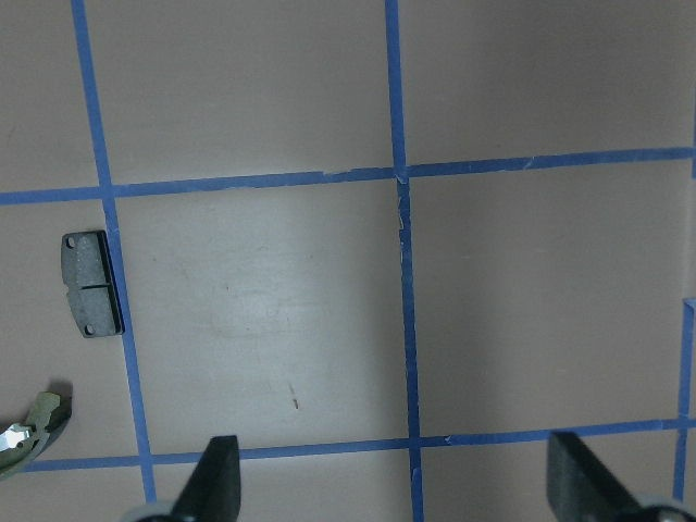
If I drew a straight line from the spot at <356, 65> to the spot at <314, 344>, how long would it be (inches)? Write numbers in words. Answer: nine inches
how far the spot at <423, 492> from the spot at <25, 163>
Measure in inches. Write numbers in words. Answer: seventeen inches
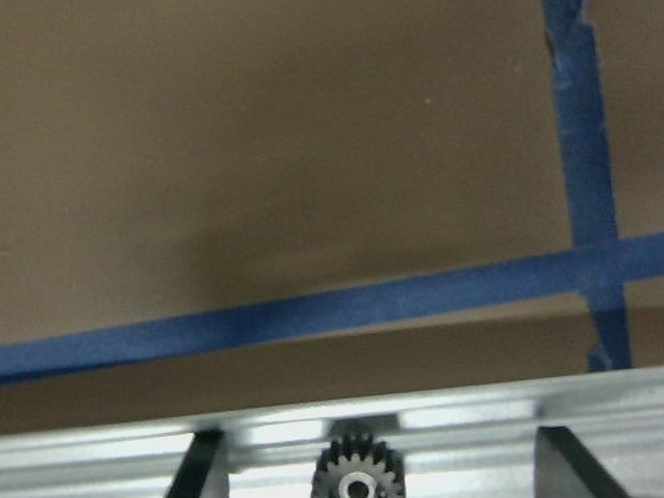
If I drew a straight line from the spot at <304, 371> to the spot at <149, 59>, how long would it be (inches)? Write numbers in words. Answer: three inches
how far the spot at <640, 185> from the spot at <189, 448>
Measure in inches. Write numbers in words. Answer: five inches
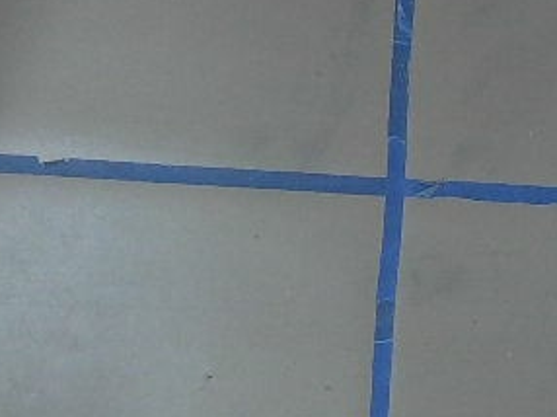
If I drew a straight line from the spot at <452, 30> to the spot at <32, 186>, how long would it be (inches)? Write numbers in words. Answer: nine inches
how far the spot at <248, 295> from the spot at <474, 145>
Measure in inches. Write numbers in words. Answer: six inches
